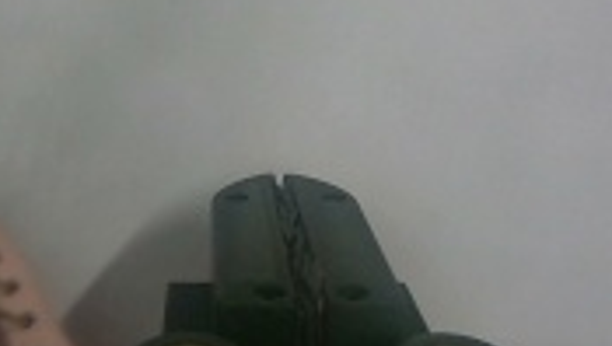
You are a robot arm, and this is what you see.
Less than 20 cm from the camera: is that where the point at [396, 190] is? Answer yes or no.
Yes
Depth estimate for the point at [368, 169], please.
Around 12.3 cm
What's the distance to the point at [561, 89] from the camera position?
Around 13.3 cm
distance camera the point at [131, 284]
Around 11.1 cm
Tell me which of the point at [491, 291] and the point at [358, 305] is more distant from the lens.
The point at [491, 291]
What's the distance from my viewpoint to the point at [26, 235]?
Around 10.9 cm
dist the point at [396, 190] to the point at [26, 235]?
Around 5.8 cm
